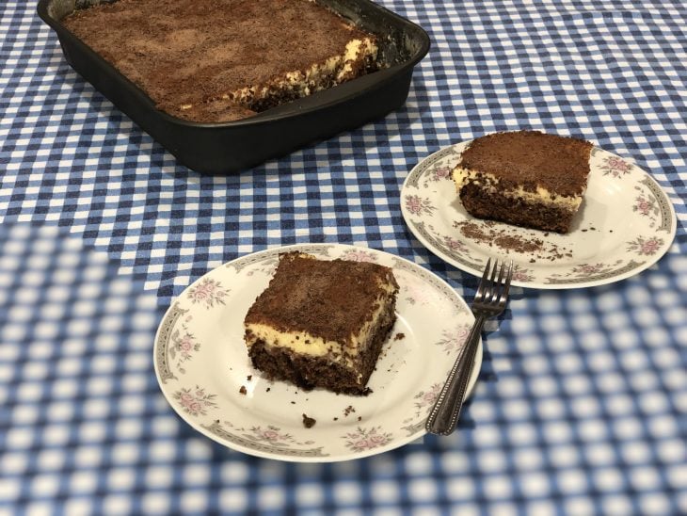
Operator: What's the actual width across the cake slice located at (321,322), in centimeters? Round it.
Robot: 9
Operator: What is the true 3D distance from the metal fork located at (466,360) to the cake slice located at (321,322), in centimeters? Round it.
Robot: 8
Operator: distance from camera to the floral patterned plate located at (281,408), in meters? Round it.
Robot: 0.62
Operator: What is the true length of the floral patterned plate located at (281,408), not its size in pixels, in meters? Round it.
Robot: 0.19
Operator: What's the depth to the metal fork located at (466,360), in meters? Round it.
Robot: 0.61
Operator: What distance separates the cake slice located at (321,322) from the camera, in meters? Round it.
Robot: 0.62
